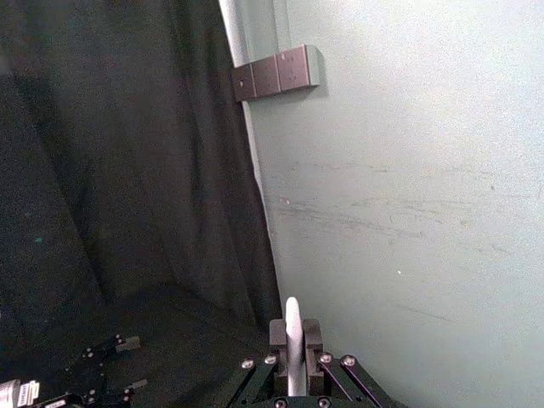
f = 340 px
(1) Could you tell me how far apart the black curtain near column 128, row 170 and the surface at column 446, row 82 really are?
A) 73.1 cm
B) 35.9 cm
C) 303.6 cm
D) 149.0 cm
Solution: A
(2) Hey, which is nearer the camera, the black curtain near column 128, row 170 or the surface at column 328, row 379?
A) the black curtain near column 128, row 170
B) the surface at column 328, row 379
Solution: B
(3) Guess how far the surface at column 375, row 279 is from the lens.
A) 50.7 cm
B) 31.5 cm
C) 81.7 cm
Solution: C
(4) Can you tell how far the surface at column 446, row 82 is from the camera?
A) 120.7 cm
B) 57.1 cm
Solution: B
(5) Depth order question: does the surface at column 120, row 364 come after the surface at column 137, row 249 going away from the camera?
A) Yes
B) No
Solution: B
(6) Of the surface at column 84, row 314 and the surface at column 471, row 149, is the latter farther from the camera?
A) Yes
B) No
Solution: B
